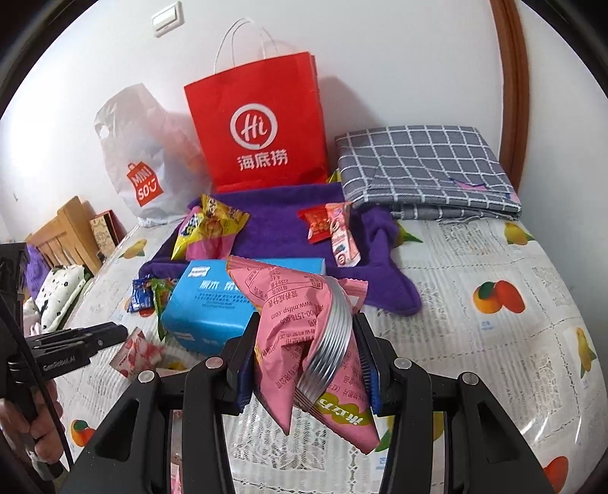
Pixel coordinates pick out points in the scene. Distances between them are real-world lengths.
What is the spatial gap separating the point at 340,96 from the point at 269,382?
0.514m

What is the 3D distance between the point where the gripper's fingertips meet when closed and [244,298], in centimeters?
8.5

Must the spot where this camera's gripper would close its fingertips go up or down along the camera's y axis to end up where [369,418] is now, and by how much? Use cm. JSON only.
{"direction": "down", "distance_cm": 2.0}

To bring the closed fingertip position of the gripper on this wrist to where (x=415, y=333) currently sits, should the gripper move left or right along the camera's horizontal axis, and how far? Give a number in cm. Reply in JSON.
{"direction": "right", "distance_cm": 10.5}

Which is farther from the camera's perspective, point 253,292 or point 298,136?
point 298,136

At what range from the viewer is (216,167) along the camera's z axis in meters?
0.407

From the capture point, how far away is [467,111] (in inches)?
14.50

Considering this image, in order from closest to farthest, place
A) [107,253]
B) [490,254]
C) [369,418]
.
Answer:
[369,418], [490,254], [107,253]

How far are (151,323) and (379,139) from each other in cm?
51.1

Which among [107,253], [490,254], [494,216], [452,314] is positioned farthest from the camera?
[107,253]

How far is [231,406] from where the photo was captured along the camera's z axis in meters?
0.060

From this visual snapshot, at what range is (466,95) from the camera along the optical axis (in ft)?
1.127

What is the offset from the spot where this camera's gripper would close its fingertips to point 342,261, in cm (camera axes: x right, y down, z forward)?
(3.7, -3.4, 13.5)

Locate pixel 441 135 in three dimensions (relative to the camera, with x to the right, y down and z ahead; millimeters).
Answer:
(278, -258, 385)

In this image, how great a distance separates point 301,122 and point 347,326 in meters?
0.358

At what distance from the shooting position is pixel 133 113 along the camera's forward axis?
28.0cm

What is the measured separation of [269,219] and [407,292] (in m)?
0.259

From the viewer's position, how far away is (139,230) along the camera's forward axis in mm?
474

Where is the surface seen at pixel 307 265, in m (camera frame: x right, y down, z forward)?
(-0.001, 0.006, 0.217)

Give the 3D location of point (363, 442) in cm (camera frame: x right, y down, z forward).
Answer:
(2.0, 6.8, 6.5)

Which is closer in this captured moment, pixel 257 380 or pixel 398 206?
pixel 257 380

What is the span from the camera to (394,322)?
22.1 cm

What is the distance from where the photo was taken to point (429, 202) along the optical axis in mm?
306

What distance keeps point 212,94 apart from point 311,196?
0.258m

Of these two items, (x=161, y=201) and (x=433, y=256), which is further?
(x=161, y=201)

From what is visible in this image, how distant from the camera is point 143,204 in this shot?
418 mm

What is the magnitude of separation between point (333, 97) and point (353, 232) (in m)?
0.314
